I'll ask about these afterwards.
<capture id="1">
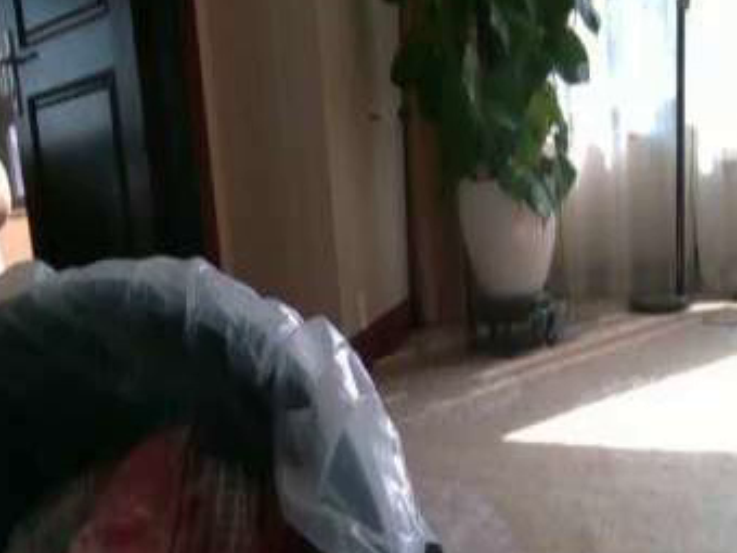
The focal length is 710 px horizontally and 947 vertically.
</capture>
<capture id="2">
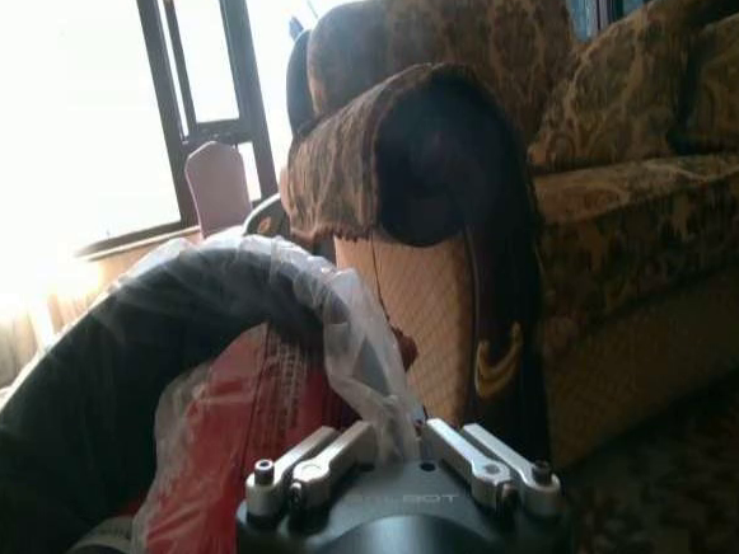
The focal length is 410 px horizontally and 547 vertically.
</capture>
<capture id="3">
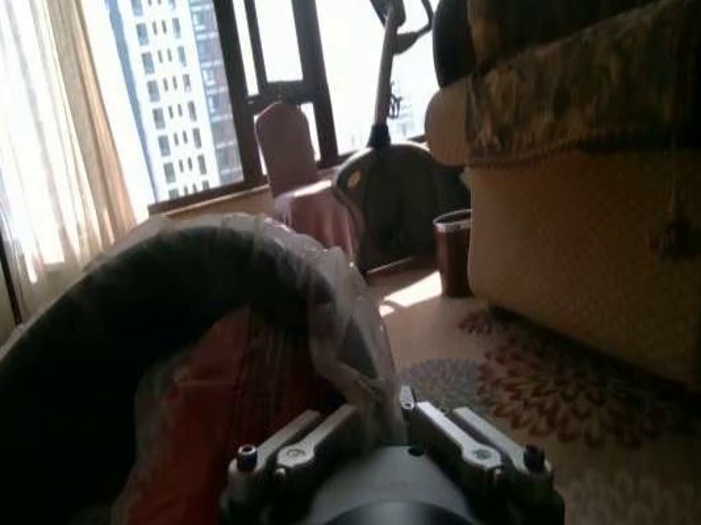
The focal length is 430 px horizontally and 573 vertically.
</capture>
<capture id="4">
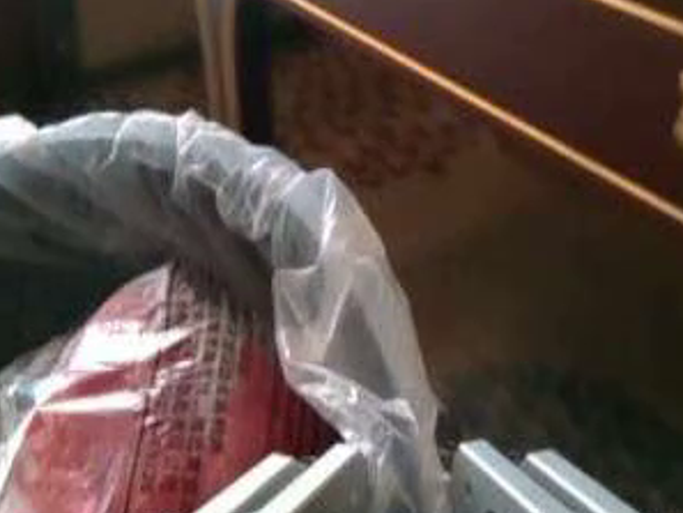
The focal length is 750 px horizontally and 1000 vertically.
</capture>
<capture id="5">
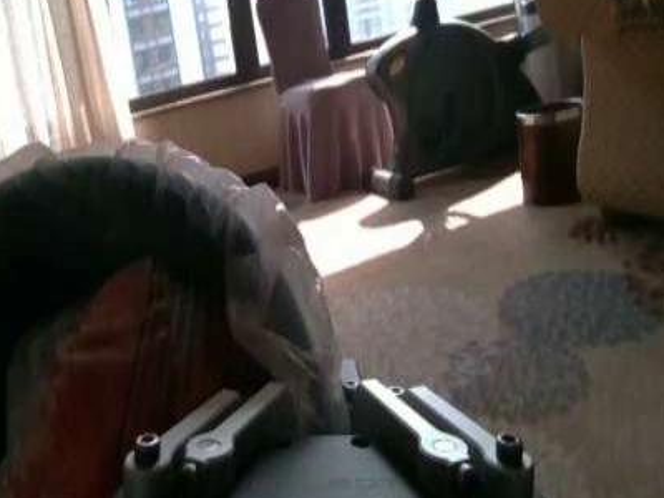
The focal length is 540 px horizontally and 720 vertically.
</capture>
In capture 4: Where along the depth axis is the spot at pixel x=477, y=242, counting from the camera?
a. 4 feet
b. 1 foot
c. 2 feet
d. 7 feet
a
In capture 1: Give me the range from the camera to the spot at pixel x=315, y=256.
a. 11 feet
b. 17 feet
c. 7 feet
c
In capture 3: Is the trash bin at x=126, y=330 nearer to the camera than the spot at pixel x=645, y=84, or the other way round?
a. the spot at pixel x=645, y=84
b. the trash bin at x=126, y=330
b
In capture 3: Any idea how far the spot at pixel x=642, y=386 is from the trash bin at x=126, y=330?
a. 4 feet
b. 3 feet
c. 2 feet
a
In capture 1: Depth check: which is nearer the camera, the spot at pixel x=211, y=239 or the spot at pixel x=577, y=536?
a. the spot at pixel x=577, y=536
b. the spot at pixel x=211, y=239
a
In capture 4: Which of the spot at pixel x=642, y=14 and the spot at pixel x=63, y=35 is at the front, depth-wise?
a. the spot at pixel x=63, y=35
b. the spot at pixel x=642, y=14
b
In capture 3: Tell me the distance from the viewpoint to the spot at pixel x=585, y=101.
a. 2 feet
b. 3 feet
b
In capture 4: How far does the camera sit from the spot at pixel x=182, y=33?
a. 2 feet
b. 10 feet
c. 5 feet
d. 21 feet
c
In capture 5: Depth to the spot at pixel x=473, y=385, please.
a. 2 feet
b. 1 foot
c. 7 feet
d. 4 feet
d
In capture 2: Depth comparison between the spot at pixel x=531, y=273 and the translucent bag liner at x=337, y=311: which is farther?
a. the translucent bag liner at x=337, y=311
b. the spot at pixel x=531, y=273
b
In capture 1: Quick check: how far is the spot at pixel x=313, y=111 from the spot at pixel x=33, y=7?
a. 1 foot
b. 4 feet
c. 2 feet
b
